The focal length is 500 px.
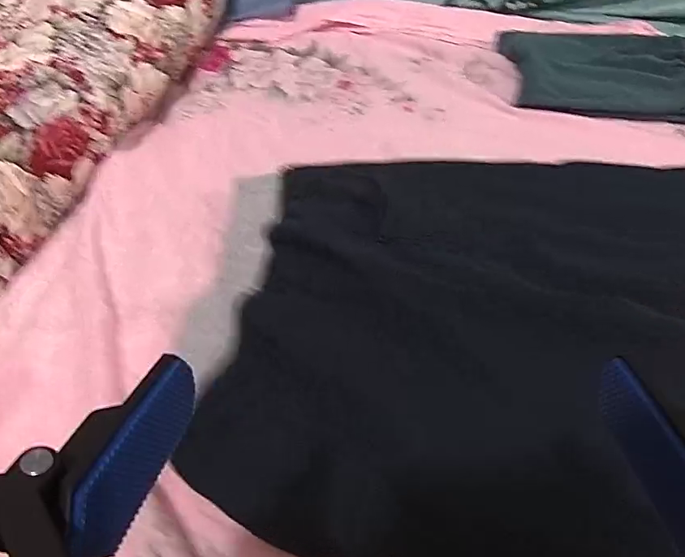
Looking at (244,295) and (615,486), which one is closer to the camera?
(615,486)

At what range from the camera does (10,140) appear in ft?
1.12

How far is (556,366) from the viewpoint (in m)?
0.23

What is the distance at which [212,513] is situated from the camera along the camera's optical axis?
20.8 centimetres

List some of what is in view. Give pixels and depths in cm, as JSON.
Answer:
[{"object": "folded dark teal garment", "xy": [622, 82], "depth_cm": 44.4}, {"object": "pink bedsheet", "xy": [111, 285], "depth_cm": 33.5}]

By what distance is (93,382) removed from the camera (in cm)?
27.0

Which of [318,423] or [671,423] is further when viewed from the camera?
[318,423]

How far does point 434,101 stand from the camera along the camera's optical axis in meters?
0.48

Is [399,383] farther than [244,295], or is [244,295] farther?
[244,295]

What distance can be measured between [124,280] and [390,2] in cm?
51.7

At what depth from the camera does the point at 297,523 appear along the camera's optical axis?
0.20 m

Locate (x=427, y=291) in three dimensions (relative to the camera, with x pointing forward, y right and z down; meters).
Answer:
(0.281, 0.048, 0.008)

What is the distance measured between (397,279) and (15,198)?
308 mm

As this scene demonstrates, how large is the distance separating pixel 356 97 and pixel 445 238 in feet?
0.82

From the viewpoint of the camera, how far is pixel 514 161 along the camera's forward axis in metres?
0.38

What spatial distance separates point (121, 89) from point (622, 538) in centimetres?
53.8

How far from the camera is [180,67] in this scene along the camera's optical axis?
0.56 meters

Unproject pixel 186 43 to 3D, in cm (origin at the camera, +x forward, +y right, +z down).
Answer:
(55.1, -20.1, -28.4)
